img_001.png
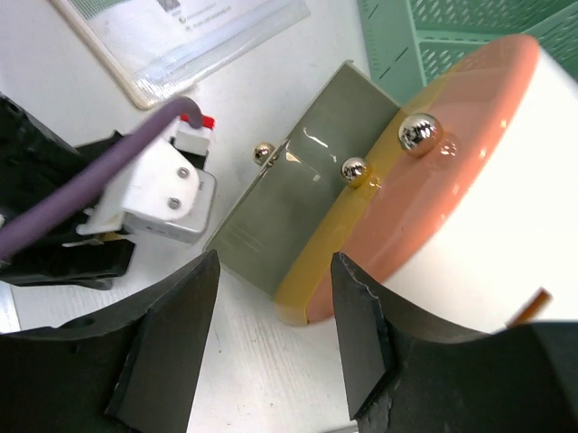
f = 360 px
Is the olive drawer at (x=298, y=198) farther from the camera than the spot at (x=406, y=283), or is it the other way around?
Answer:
The olive drawer at (x=298, y=198).
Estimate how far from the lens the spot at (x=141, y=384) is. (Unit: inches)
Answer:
About 2.9 inches from the camera.
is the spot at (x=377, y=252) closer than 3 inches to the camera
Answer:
Nope.
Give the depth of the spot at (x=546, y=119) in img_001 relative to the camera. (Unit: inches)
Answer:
5.9 inches from the camera.
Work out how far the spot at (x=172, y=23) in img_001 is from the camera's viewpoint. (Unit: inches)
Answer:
About 15.1 inches from the camera.
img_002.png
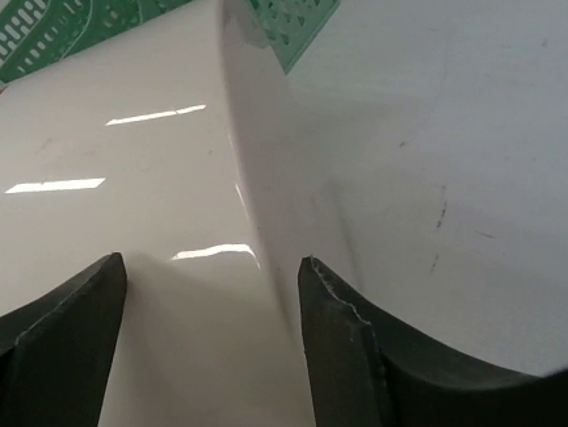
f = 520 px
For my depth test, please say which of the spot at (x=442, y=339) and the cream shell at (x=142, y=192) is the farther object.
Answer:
I'd go with the spot at (x=442, y=339).
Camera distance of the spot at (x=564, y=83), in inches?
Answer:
It's about 15.5 inches away.
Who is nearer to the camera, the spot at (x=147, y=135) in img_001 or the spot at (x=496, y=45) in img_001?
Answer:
The spot at (x=147, y=135) in img_001 is the nearer one.
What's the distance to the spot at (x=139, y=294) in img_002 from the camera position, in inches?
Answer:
Close to 5.6 inches.
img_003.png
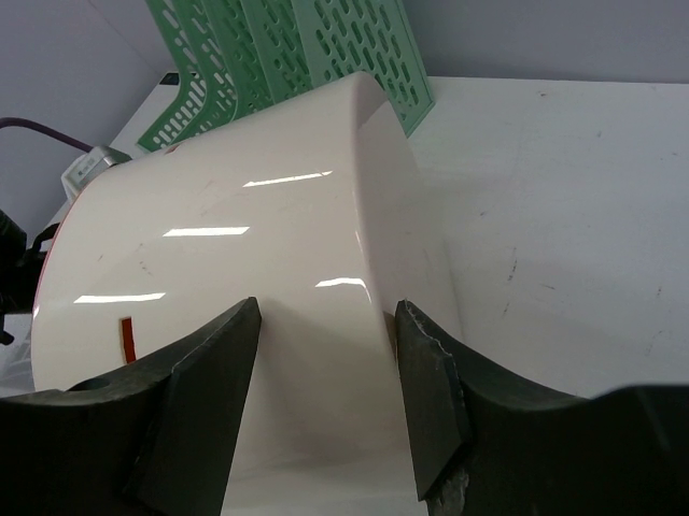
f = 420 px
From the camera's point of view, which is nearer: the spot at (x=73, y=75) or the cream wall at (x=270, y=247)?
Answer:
Should be the cream wall at (x=270, y=247).
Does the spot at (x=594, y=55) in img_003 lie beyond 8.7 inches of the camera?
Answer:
Yep.
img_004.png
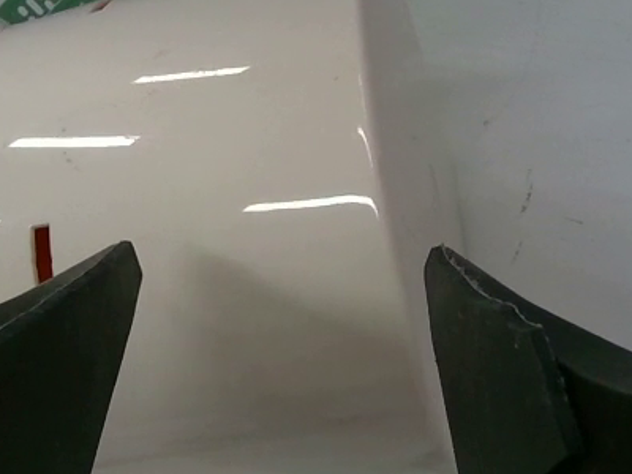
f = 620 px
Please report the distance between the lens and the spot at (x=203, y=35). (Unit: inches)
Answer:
Roughly 7.8 inches.
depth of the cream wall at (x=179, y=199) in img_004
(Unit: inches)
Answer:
About 6.9 inches from the camera.
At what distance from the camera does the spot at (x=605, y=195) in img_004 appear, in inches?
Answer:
It's roughly 15.1 inches from the lens.
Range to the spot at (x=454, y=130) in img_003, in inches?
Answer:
Its depth is about 18.7 inches.
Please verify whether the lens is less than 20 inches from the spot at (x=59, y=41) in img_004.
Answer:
Yep.
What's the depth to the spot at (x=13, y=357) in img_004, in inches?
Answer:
3.5 inches.
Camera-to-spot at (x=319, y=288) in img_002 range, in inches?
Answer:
About 4.9 inches.
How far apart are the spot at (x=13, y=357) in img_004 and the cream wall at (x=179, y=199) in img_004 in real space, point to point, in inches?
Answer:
Around 3.6 inches, point to point.
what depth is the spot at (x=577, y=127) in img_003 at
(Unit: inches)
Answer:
Close to 16.1 inches.
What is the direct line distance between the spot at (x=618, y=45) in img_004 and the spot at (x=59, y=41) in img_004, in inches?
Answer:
Approximately 14.7 inches.
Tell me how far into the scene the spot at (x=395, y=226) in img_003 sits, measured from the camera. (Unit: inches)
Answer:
It's roughly 7.0 inches from the lens.
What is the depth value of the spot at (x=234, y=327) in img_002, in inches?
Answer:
Looks like 5.5 inches.
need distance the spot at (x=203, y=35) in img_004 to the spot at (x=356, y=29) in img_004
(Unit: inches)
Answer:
About 2.1 inches, straight-line.
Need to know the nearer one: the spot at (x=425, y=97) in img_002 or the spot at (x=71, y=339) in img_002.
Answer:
The spot at (x=71, y=339) in img_002 is nearer.
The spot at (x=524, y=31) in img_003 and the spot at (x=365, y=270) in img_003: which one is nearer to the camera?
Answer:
The spot at (x=365, y=270) in img_003, by the look of it.
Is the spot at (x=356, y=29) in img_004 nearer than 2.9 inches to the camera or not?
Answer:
Nope.
